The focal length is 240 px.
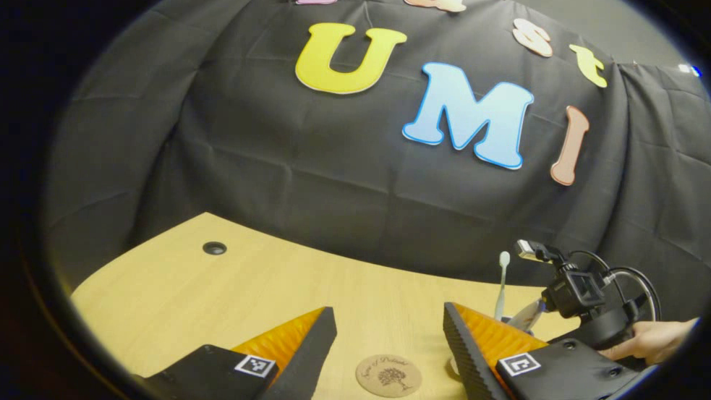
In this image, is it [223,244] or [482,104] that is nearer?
[223,244]

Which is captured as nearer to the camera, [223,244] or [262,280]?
[262,280]

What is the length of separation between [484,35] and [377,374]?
3.781ft

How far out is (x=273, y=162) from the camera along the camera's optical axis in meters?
0.74

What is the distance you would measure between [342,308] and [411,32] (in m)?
0.97

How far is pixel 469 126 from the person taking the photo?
641mm

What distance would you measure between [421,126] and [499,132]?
26.7 cm

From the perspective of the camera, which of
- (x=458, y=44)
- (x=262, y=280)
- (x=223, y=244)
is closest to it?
(x=262, y=280)

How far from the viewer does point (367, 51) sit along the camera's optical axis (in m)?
0.66

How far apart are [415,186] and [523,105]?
523 mm

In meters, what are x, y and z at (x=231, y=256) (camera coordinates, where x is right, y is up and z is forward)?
(-0.291, -0.143, 0.467)

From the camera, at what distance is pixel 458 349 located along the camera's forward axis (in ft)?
0.28

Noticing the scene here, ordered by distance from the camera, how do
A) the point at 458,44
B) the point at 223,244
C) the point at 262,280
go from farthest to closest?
the point at 458,44 → the point at 223,244 → the point at 262,280

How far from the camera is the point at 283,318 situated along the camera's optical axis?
33.1 cm

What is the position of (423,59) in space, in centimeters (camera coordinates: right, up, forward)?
(20.9, 54.8, 63.0)

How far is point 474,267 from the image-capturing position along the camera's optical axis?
2.321ft

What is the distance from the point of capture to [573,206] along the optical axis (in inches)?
23.86

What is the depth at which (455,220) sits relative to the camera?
68.9 centimetres

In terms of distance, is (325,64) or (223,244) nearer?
(223,244)

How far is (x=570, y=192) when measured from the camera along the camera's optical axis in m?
0.60

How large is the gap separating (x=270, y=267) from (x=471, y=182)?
2.076 feet

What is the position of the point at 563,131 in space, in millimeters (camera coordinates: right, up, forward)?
(769, 308, 570)

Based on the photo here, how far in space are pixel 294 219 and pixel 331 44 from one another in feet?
2.37
